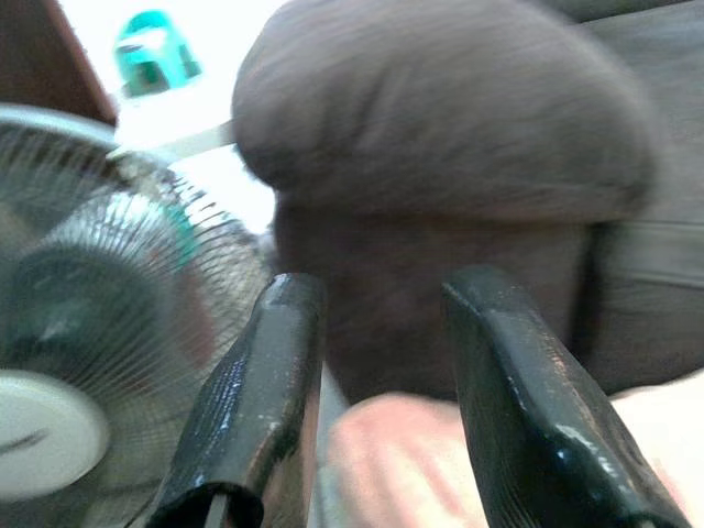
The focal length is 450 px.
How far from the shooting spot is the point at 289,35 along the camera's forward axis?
0.251m

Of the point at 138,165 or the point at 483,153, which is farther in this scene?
the point at 138,165

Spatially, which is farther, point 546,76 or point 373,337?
point 373,337

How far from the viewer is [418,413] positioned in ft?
1.078

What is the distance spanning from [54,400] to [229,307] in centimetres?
11.4

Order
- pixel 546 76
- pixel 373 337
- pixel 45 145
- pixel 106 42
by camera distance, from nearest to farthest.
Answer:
pixel 546 76, pixel 45 145, pixel 373 337, pixel 106 42

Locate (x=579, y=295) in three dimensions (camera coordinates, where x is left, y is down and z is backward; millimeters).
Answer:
(-162, 26, -323)

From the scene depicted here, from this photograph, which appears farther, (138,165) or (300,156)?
(138,165)

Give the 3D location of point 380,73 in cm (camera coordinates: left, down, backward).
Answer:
(-1.2, -9.0, -21.6)

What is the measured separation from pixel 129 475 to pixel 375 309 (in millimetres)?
205

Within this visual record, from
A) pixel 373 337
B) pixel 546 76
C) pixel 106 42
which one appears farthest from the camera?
pixel 106 42

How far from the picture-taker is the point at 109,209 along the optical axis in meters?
0.283

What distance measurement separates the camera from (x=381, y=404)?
33.7 centimetres

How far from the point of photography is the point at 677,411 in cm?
31.2

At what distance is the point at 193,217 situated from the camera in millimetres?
301

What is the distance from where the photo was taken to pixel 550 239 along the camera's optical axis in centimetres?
27.5

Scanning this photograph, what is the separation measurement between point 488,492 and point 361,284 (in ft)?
0.833

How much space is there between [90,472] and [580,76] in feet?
1.215

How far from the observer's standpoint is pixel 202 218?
30.3cm

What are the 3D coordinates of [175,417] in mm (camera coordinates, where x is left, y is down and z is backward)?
(120, 105, -297)

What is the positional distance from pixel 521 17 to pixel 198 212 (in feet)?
0.739

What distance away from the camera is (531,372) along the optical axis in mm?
61

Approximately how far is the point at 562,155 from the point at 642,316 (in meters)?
0.169
